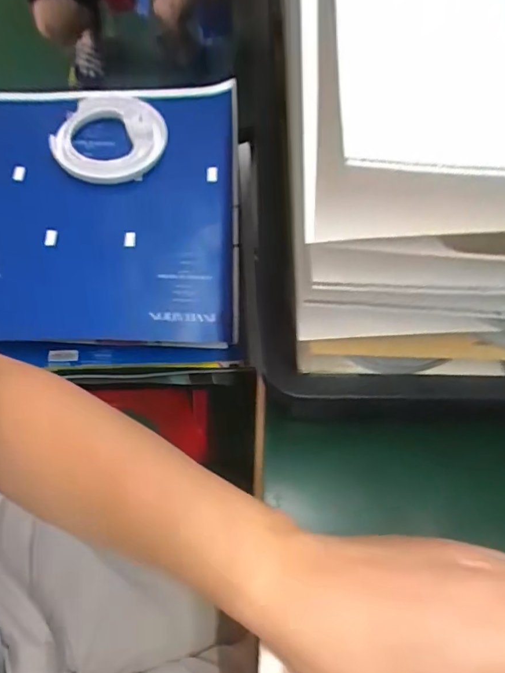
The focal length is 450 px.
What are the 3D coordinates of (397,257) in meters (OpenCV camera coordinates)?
(0.062, -0.029, 0.219)

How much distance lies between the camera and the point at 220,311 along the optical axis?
0.513 meters

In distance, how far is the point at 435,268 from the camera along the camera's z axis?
0.226 meters

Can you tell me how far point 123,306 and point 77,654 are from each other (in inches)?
14.75

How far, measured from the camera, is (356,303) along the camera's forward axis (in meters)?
0.254

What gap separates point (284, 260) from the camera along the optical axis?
0.450 metres

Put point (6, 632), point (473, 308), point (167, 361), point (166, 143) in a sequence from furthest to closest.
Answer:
point (166, 143) > point (167, 361) > point (6, 632) > point (473, 308)

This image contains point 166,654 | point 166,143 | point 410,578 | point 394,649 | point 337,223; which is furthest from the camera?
point 166,143

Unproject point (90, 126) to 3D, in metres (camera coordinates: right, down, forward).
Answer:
(-0.199, -0.236, 0.616)

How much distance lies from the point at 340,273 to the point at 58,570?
37.1 cm

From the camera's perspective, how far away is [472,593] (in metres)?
0.166

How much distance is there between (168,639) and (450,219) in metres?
0.410

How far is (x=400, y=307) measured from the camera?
0.257m

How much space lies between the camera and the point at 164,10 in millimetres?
1592

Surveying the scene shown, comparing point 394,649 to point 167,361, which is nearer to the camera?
point 394,649

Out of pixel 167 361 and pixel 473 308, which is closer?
pixel 473 308

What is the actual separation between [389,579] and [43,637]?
0.311 metres

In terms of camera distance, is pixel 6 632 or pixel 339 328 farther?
pixel 6 632

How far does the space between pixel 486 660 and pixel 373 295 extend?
16.8cm

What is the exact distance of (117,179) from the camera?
586 millimetres

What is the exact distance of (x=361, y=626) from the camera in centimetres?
15.7

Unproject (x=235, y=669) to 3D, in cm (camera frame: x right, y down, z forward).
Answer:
(-1.4, 29.7, 34.5)
